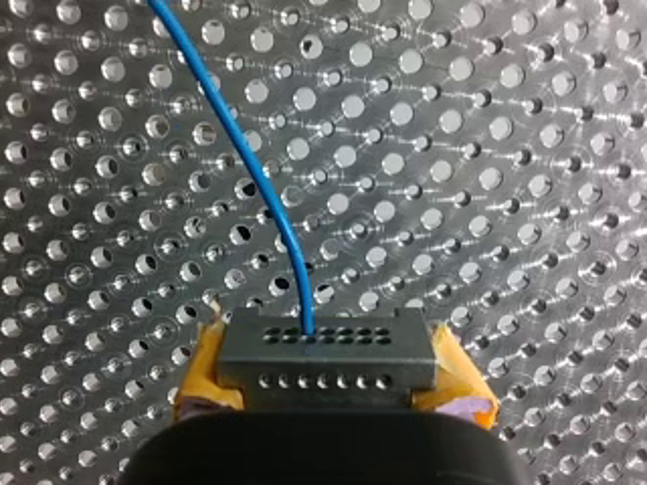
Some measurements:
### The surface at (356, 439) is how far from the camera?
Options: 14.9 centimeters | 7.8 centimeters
7.8 centimeters

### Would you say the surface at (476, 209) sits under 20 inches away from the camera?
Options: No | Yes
Yes

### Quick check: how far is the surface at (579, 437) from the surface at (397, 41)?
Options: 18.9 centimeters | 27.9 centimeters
18.9 centimeters

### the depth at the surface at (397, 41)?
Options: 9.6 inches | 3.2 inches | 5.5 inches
9.6 inches

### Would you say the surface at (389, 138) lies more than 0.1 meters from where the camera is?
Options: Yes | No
Yes

